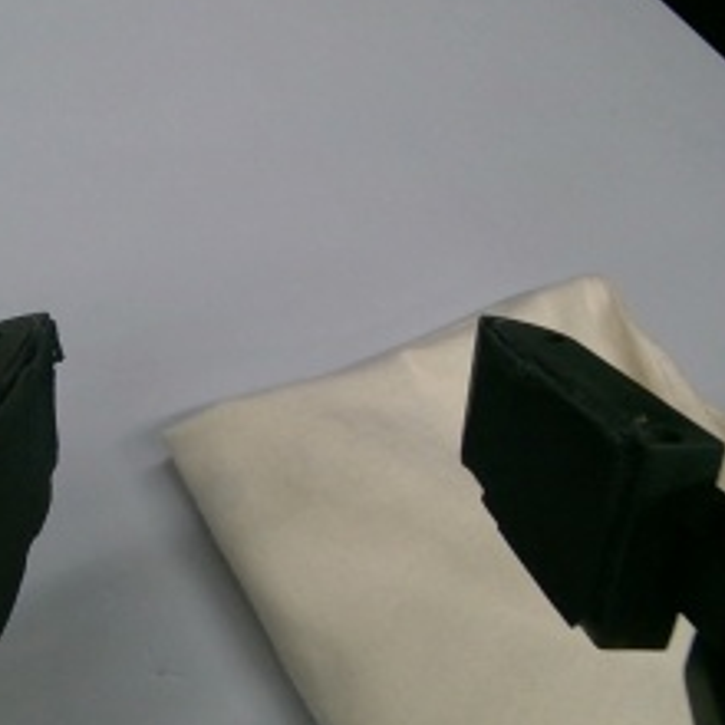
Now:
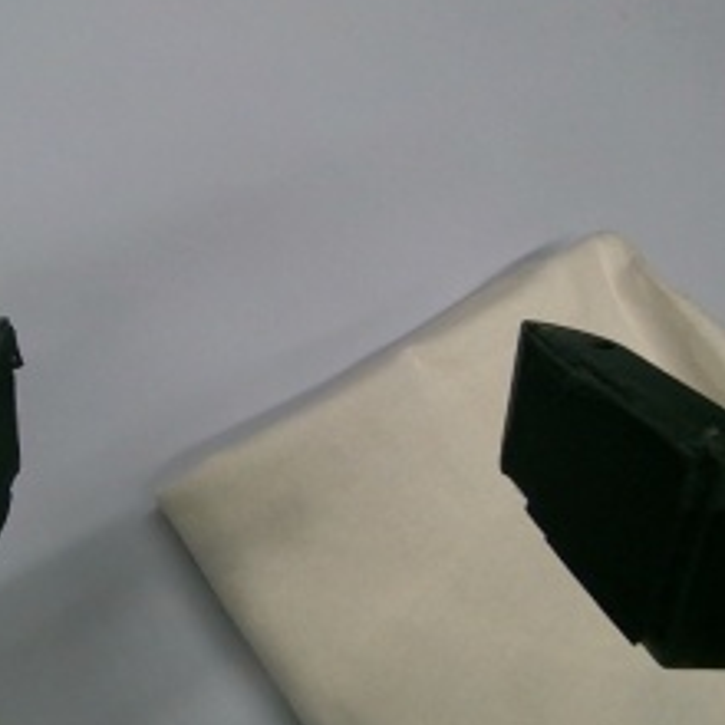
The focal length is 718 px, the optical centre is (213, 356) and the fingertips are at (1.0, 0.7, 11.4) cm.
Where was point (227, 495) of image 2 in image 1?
[233, 454]
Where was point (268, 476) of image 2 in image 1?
[272, 444]
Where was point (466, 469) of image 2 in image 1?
[449, 456]
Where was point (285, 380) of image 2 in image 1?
[293, 362]
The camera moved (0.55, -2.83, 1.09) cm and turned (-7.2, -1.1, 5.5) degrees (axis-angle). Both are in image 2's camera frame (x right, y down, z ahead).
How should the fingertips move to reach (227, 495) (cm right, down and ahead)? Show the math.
In image 1: (233, 454)
Lens distortion: small
Corrected for the turn = (233, 454) rotated by (7.2, 1.1, -5.5) degrees = (251, 360)
Parallax in y = 360 - 495 = -135 px
Pixels from centre = 360 - 356 = 4 px
Depth = (focal length * move down - pixels from centre * move ahead) / parallax = (718 * (-2.83) - 4 * 1.09) / (-135) = (-2031.94 - 4.36) / (-135) = -2036.3 / (-135) = 15.1 cm
Right of the camera = (x - centre x) * depth / focal length = (227 - 213) * 15.1 / 718 = 0.3 cm
Down from the camera = (y - centre y) * depth / focal length = (495 - 356) * 15.1 / 718 = 2.9 cm
Offset = (right, down, depth) - fingertips = (0.3, 2.9, 15.1) - (1.0, 0.7, 11.4) = (-0.7, 2.2, 3.7) cm
Is that point where the fingertips would close? no
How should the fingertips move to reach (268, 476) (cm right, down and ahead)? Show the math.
In image 1: (272, 444)
Lens distortion: small
Corrected for the turn = (272, 444) rotated by (7.2, 1.1, -5.5) degrees = (289, 347)
Parallax in y = 347 - 476 = -129 px
Pixels from centre = 347 - 356 = -9 px
Depth = (focal length * move down - pixels from centre * move ahead) / parallax = (718 * (-2.83) - (-9) * 1.09) / (-129) = (-2031.94 - (-9.81)) / (-129) = -2022.13 / (-129) = 15.7 cm
Right of the camera = (x - centre x) * depth / focal length = (268 - 213) * 15.7 / 718 = 1.2 cm
Down from the camera = (y - centre y) * depth / focal length = (476 - 356) * 15.7 / 718 = 2.6 cm
Offset = (right, down, depth) - fingertips = (1.2, 2.6, 15.7) - (1.0, 0.7, 11.4) = (0.2, 1.9, 4.3) cm
Is that point where the fingertips would close? no
